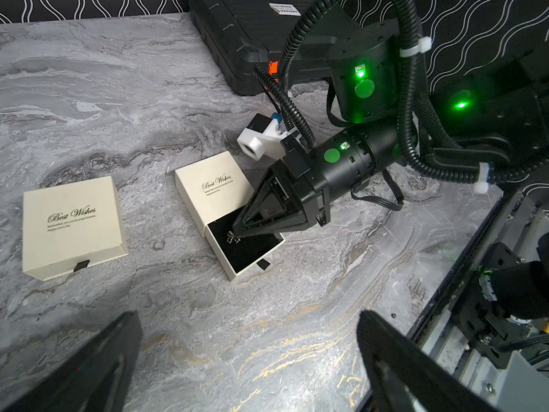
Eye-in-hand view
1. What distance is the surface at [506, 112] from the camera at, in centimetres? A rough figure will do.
19
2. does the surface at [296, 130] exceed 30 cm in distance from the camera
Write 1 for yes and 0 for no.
0
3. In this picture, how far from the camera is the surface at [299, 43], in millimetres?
176
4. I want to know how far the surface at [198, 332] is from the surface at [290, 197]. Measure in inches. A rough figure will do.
6
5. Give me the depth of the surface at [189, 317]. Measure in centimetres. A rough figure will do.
24
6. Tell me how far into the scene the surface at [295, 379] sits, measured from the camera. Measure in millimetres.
250
